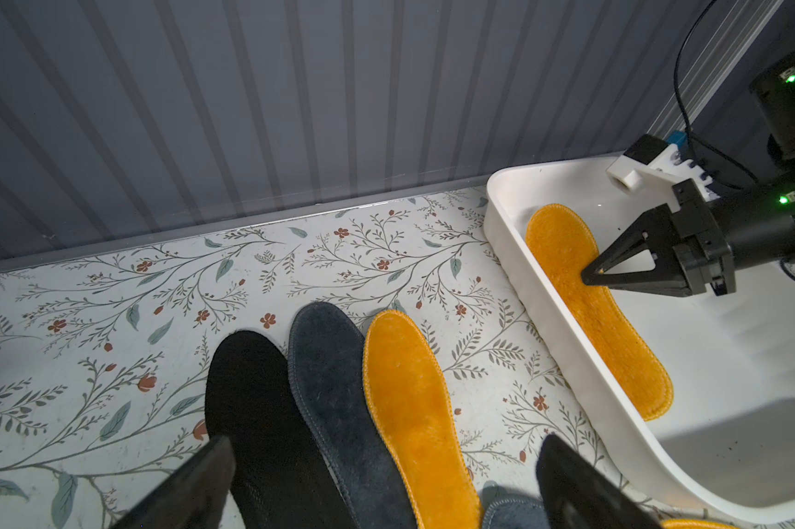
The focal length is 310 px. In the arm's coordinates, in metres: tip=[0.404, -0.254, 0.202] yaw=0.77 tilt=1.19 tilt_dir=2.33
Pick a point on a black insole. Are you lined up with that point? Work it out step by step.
Black insole: at (292, 508)
Where the gripper would land if lowered vertically: (374, 519)
Error right in the picture ≈ -0.062 m
Error up in the picture ≈ 0.006 m
Picture right, in the arm's axes = (cos(yaw), sin(yaw)) = (cos(0.77), sin(0.77)) = (0.718, 0.696)
Picture up, in the arm's axes = (-sin(yaw), cos(yaw)) = (-0.696, 0.718)
Move = error right * picture right + error up * picture up = -0.062 * (0.718, 0.696) + 0.006 * (-0.696, 0.718) = (-0.049, -0.039) m
Goal = tip + move = (0.404, -0.254) + (-0.049, -0.039) = (0.355, -0.293) m
Length of the move = sqrt((-0.049)^2 + (-0.039)^2) = 0.063 m
Lined up (within 0.02 m)? 0.063 >= 0.02, so no
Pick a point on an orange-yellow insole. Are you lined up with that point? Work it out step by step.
Orange-yellow insole: at (560, 240)
Where the gripper would land if lowered vertically: (374, 519)
Error right in the picture ≈ 0.213 m
Error up in the picture ≈ 0.246 m
Picture right, in the arm's axes = (cos(yaw), sin(yaw)) = (cos(0.77), sin(0.77)) = (0.718, 0.696)
Picture up, in the arm's axes = (-sin(yaw), cos(yaw)) = (-0.696, 0.718)
Move = error right * picture right + error up * picture up = 0.213 * (0.718, 0.696) + 0.246 * (-0.696, 0.718) = (-0.018, 0.325) m
Goal = tip + move = (0.404, -0.254) + (-0.018, 0.325) = (0.386, 0.071) m
Length of the move = sqrt((-0.018)^2 + 0.325^2) = 0.325 m
Lined up (within 0.02 m)? 0.325 >= 0.02, so no
